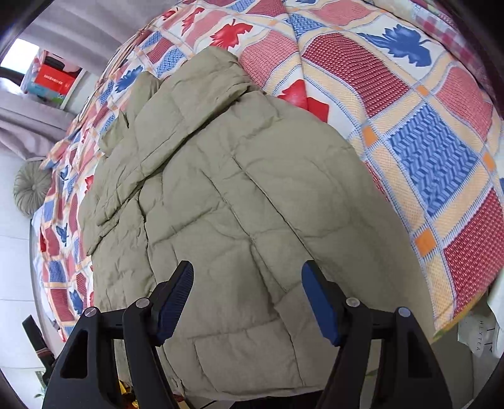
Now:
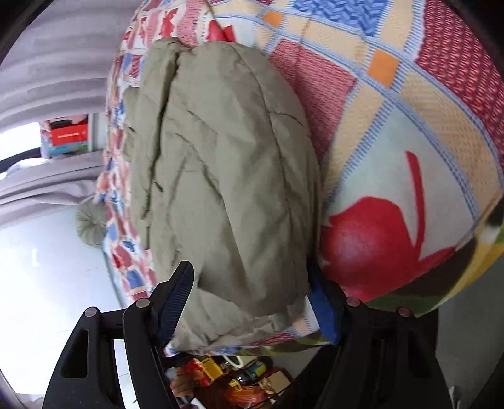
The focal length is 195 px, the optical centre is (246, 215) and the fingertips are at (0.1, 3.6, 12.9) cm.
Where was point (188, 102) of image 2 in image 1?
[240, 151]
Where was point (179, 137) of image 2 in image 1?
[206, 179]
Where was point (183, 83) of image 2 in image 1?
[243, 124]
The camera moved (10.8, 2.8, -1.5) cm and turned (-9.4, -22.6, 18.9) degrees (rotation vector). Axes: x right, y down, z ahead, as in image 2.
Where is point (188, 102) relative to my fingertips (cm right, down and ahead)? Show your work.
In image 1: (240, 151)
Lens distortion: too large to triangulate
Depth by eye ≈ 18.8 cm
Right of the camera ≈ -6.6 cm
Down from the camera ≈ -12.8 cm
From the fingertips = (right, down, depth) − fingertips = (-6.6, -12.8, 18.8) − (0.1, 3.6, 12.9) = (-6.7, -16.4, 5.9) cm
Between the fingers? no
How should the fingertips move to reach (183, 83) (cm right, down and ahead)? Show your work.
In image 1: (243, 124)
Lens distortion: too large to triangulate
Depth by eye ≈ 18.5 cm
Right of the camera ≈ -7.5 cm
Down from the camera ≈ -15.9 cm
From the fingertips = (right, down, depth) − fingertips = (-7.5, -15.9, 18.5) − (0.1, 3.6, 12.9) = (-7.6, -19.5, 5.6) cm
Between the fingers? no
